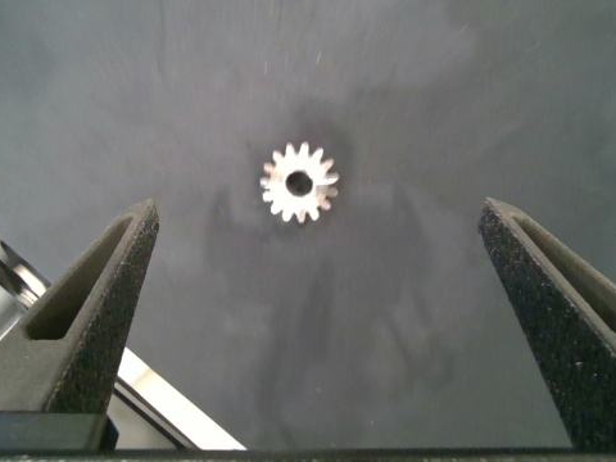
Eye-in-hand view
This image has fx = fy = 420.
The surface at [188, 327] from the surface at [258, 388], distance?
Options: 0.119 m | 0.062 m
0.062 m

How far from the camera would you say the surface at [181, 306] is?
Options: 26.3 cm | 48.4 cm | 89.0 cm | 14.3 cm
26.3 cm

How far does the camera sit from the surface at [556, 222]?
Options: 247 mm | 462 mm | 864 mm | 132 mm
247 mm

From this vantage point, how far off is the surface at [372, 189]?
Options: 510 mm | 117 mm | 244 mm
244 mm

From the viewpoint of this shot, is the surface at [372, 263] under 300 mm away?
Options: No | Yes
Yes

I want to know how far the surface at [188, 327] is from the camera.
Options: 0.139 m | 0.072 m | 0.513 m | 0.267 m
0.267 m

